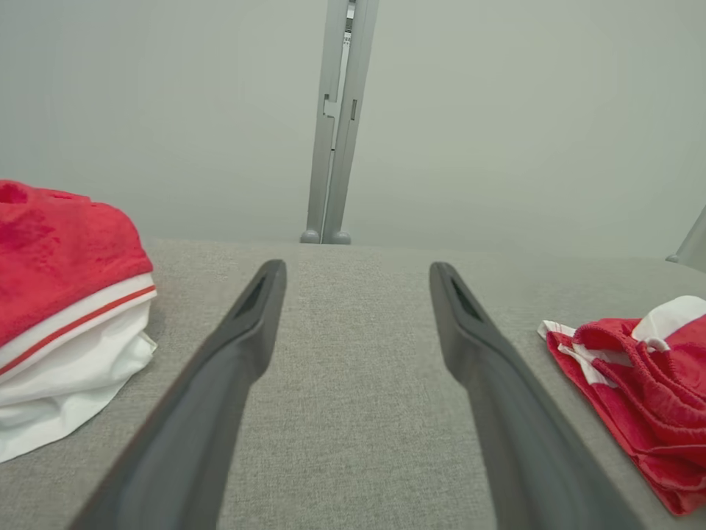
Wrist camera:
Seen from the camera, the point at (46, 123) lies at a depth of 551 mm.
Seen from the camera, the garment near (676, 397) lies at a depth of 233 mm.
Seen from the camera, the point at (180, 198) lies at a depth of 656 mm.
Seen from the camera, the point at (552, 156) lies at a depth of 760 mm.
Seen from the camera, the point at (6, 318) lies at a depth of 174 mm.
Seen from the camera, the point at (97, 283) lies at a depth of 208 mm.
